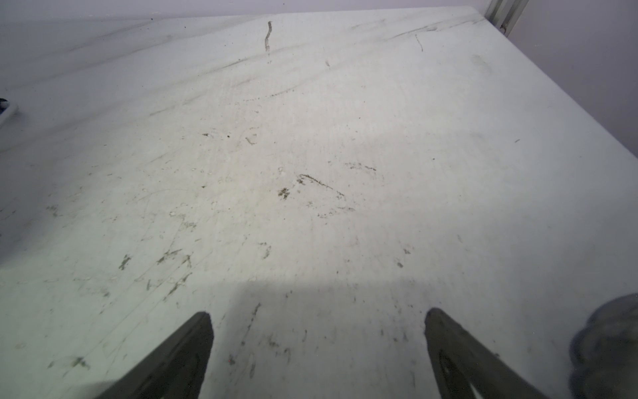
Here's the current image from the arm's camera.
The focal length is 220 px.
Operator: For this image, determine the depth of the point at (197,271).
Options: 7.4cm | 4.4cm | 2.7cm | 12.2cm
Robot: 12.2cm
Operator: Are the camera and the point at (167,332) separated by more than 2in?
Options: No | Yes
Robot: Yes
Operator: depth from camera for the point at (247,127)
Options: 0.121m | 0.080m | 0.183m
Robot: 0.183m
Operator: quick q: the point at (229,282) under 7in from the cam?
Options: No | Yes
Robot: Yes
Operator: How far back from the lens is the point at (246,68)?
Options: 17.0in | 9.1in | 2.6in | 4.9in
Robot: 9.1in
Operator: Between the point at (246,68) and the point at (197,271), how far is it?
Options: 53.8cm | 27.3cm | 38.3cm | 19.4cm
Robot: 19.4cm
